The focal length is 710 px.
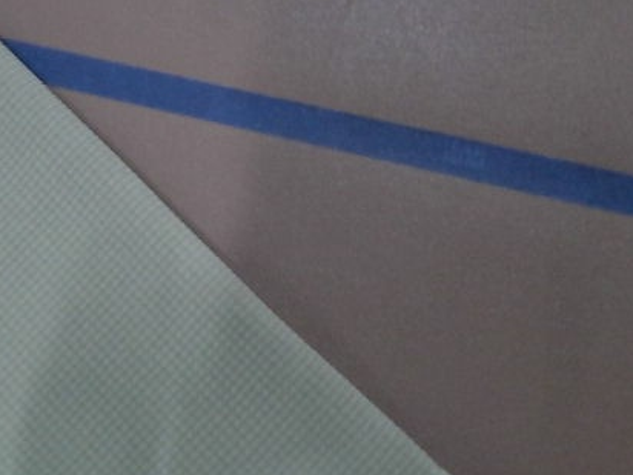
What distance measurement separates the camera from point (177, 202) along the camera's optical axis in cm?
18.0

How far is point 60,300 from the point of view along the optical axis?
176 millimetres

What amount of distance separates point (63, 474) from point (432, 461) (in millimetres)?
89

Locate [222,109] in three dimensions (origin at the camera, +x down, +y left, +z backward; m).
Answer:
(-0.033, 0.025, -0.183)

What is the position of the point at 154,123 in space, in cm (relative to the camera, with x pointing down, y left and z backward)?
(-3.0, 4.2, -18.3)

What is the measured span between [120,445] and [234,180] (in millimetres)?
71

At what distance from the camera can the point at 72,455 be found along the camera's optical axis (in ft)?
0.562

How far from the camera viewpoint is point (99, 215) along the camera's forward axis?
0.179 meters

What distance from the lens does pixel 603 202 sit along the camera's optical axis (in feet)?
0.596

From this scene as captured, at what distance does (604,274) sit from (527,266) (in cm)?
1.8

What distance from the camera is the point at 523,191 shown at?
18.2cm

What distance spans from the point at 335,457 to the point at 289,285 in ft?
0.140

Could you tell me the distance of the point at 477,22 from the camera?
187 millimetres

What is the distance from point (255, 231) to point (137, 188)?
1.27 inches

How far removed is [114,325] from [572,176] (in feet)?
0.395

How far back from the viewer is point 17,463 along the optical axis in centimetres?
17.1

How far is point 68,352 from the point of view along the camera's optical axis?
174mm

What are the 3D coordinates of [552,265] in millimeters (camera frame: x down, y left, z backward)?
(7, -58, -180)
